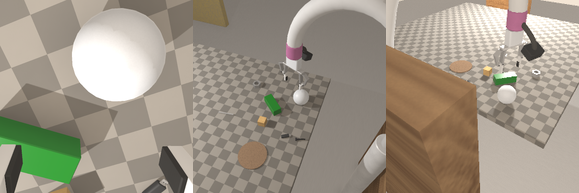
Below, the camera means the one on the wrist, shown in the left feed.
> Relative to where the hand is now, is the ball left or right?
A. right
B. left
A. right
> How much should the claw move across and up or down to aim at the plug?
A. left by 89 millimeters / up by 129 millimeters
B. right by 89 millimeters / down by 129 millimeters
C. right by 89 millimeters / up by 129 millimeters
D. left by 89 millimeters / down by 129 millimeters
B. right by 89 millimeters / down by 129 millimeters
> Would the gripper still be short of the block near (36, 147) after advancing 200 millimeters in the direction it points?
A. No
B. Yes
A. No
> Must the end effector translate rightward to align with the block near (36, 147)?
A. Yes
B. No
B. No
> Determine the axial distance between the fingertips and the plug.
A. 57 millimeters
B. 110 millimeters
B. 110 millimeters
